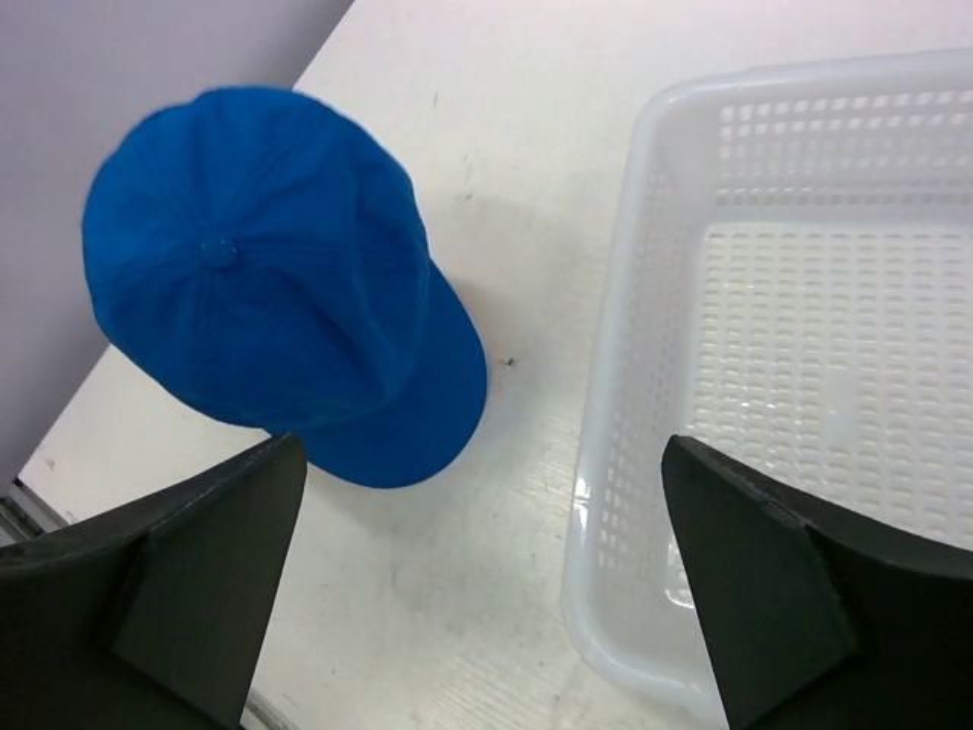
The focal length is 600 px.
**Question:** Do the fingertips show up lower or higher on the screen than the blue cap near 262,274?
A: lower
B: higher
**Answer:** A

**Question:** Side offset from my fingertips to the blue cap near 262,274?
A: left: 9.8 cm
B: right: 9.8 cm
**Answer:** A

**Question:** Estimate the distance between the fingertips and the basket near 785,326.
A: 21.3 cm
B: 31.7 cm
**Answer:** B

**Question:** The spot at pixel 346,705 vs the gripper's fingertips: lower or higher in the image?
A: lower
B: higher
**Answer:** A

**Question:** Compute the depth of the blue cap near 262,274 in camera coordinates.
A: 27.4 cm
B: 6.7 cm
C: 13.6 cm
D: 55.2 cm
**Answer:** A

